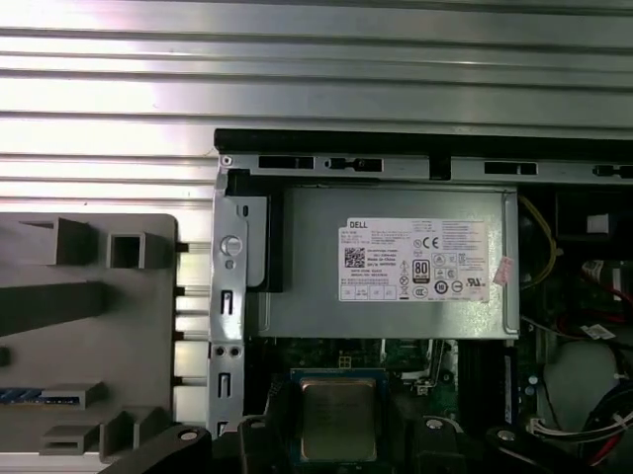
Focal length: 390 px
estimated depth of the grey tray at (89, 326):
34 centimetres
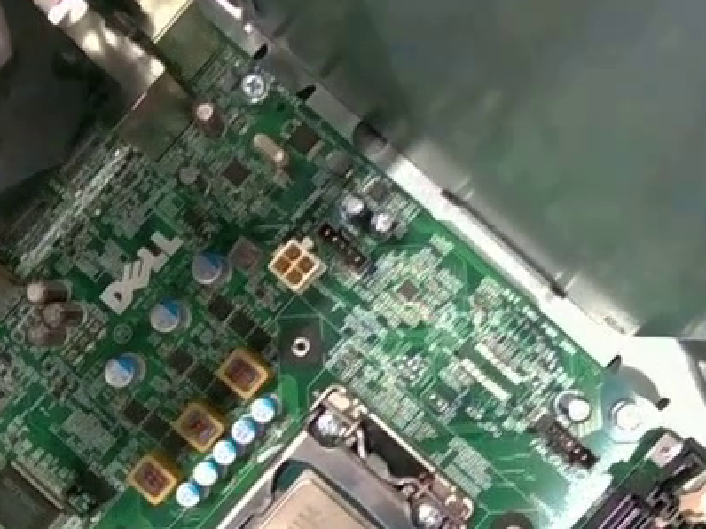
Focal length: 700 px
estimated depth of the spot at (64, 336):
19 centimetres
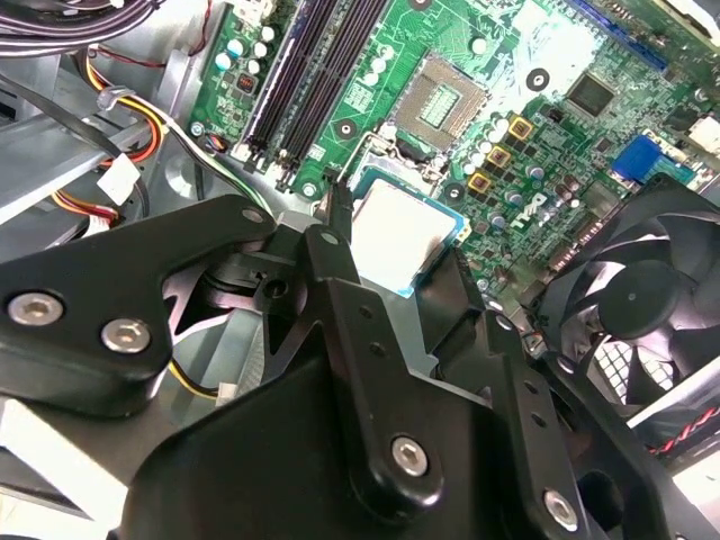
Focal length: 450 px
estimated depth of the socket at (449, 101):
24 centimetres
